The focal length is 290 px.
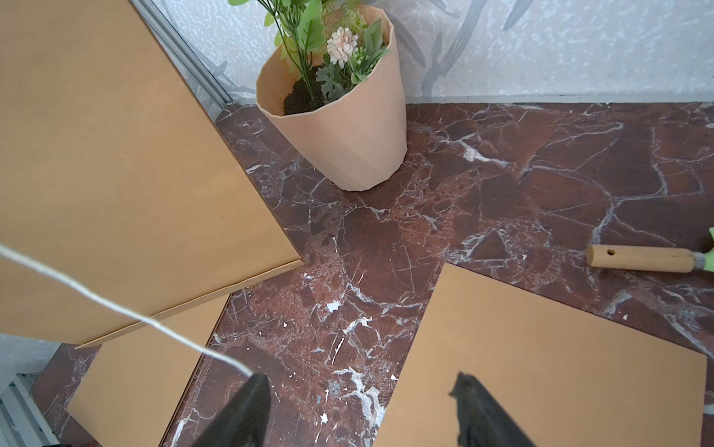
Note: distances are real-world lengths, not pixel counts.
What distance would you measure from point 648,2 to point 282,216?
1.846 feet

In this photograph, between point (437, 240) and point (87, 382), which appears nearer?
point (437, 240)

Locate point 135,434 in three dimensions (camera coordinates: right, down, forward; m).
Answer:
(-0.322, 0.284, 0.436)

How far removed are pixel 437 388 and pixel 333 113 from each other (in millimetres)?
308

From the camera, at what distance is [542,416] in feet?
0.931

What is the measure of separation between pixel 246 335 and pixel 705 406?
0.501m

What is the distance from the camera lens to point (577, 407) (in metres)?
0.278

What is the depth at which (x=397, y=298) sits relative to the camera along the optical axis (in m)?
0.390

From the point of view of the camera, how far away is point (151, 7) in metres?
0.655

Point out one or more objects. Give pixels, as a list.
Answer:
- thin white string (85, 291)

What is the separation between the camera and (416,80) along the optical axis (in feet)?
1.795

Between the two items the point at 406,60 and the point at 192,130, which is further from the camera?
the point at 406,60

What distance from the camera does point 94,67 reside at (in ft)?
0.384

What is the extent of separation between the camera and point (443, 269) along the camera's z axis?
38.2 cm

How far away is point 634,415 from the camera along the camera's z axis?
26.2 centimetres

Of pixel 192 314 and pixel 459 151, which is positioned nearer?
pixel 459 151

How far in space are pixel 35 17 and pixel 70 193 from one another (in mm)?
95

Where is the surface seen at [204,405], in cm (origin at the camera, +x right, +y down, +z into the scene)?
(-21.4, 23.8, 42.2)
